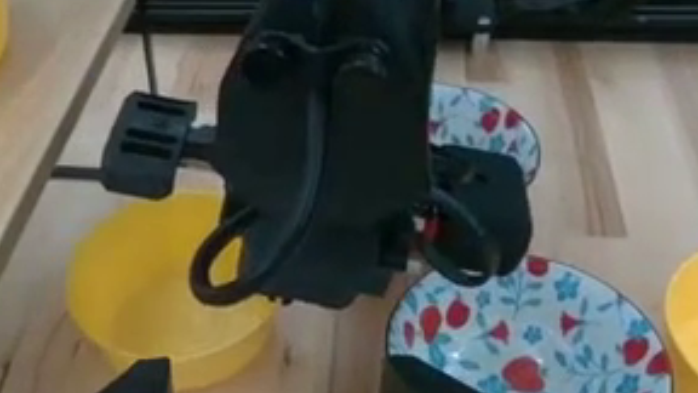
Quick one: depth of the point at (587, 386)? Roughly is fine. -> about 0.39 meters
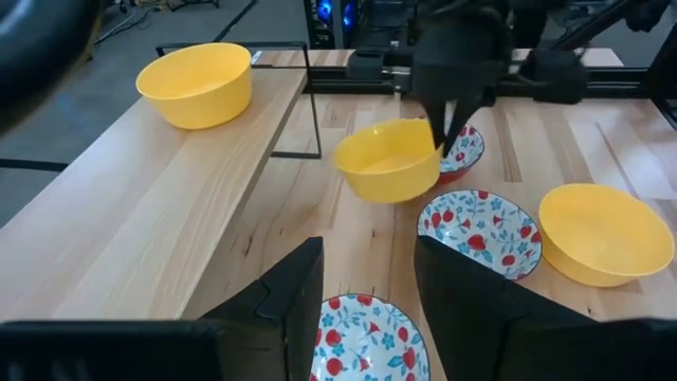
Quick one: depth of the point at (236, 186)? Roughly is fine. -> about 0.29 meters
